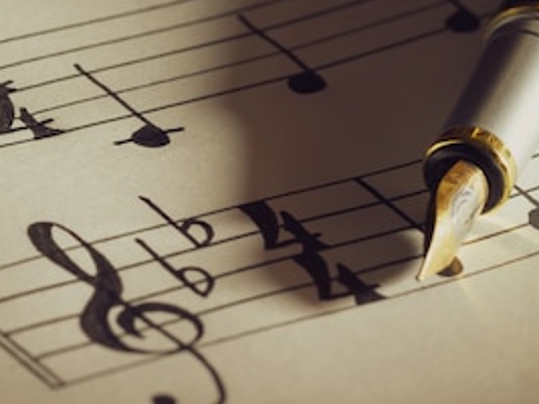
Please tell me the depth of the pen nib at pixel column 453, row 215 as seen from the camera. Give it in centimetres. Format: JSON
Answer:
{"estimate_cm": 30.3}
